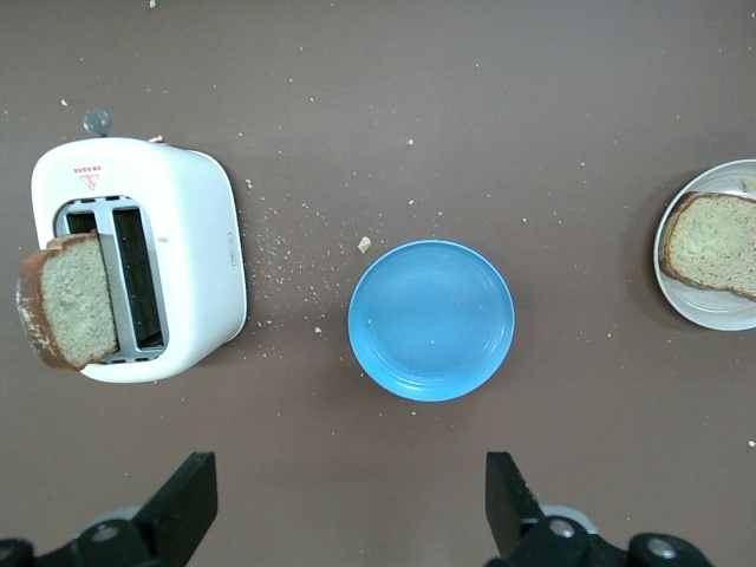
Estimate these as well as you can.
Where, left or right, would the toaster be in a top-bottom flipped copy of the picture?

left

The toaster gets reached by a sideways scan starting at the image centre if the scan goes which way, right or left?

left

